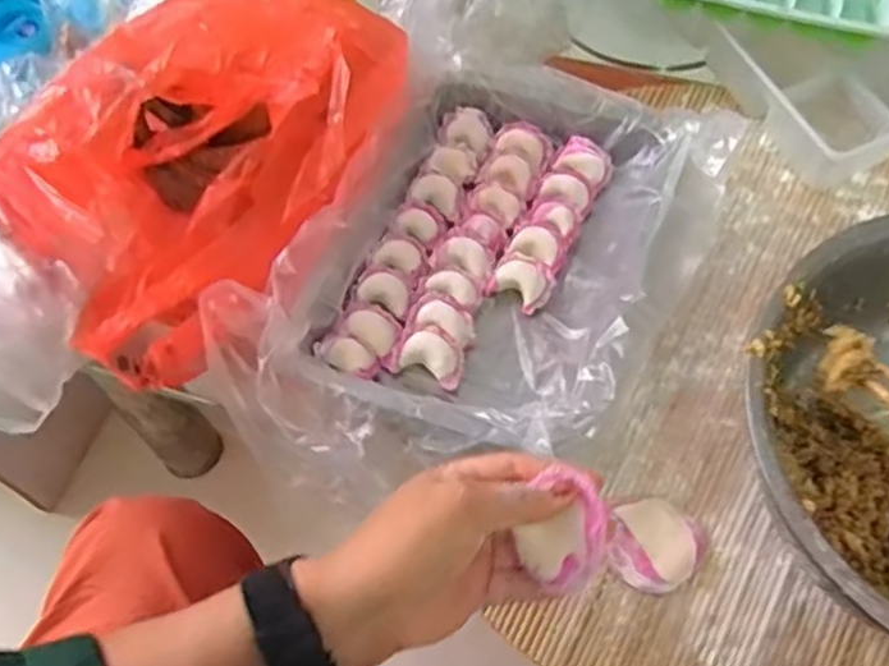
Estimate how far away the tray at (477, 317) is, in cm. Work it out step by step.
Endpoints: (273, 275), (692, 275)
Physical span: about 30.3 cm
Apparent span = 692 - 273 = 419 px
Focal length: about 810 px
Distance = focal length * physical span / apparent span = 810 * 30.3 / 419 = 58.6 cm
